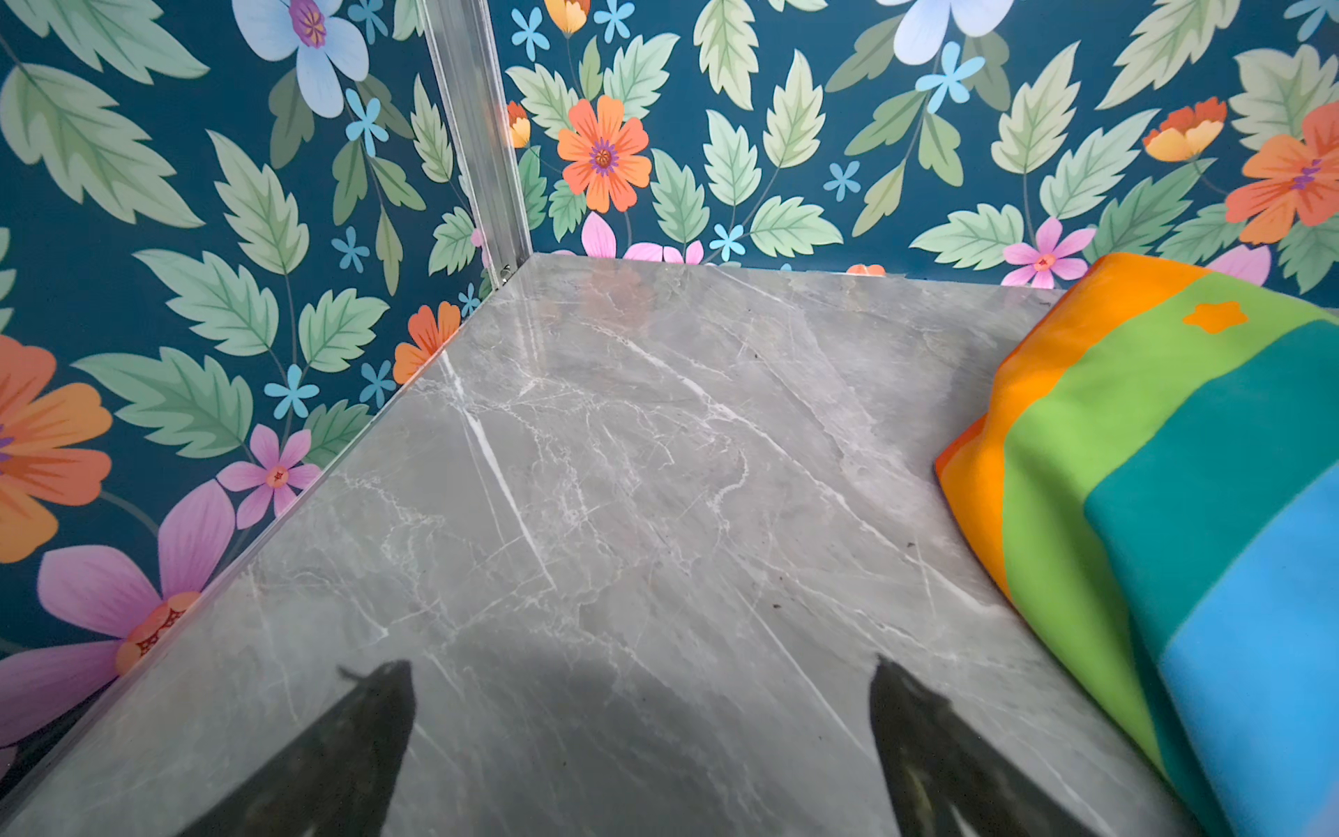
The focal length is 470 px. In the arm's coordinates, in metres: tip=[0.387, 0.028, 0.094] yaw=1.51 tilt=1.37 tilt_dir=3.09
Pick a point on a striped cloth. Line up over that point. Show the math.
Striped cloth: pixel (1158, 470)
Spot straight below the gripper: (661, 811)
Gap right in the picture ≈ 0.176 m
Gap up in the picture ≈ 0.075 m
Picture right, in the arm's axes = (cos(yaw), sin(yaw)) = (cos(1.51), sin(1.51)) = (0.061, 0.998)
Picture up, in the arm's axes = (-sin(yaw), cos(yaw)) = (-0.998, 0.061)
Move = gap right × picture right + gap up × picture up = 0.176 × (0.061, 0.998) + 0.075 × (-0.998, 0.061) = (-0.064, 0.180) m
Target = tip + move = (0.387, 0.028) + (-0.064, 0.180) = (0.323, 0.208) m
Length of the move = √((-0.064)² + 0.180²) = 0.191 m
Lined up before the move (within 0.02 m)? 0.191 ≥ 0.02, so no
